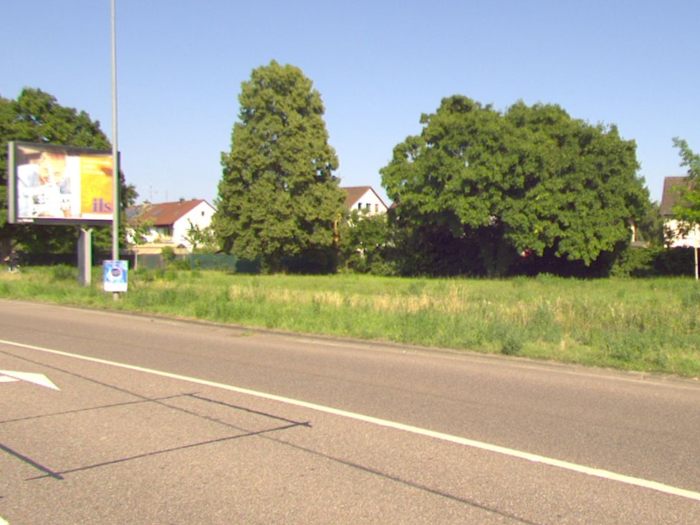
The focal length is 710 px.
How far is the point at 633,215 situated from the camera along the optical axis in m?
37.9

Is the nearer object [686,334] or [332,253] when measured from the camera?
[686,334]

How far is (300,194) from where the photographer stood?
169 ft

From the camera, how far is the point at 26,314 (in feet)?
69.7

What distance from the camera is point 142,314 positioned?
19004 mm

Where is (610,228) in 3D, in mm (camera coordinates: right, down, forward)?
(14131, -1756, 37267)

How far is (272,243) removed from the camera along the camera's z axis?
163 ft

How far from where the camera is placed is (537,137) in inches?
1464

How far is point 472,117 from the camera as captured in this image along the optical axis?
38.7 m

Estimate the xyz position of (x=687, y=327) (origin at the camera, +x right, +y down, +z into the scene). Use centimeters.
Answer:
(595, 112, 1198)

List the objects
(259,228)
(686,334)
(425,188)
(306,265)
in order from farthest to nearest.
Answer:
(306,265)
(259,228)
(425,188)
(686,334)

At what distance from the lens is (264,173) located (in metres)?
50.6

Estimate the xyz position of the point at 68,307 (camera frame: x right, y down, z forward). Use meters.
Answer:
(-8.13, 1.28, 22.32)

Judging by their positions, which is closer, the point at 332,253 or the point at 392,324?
the point at 392,324

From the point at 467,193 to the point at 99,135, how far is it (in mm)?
41126

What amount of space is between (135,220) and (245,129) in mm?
12516

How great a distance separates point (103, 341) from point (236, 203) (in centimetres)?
3728

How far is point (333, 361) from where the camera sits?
1068cm

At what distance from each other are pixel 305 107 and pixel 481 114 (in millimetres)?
16874

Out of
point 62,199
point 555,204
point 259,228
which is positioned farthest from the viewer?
point 259,228

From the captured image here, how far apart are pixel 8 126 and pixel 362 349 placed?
55.7 metres

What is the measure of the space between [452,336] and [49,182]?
20.8 metres

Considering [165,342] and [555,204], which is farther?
[555,204]
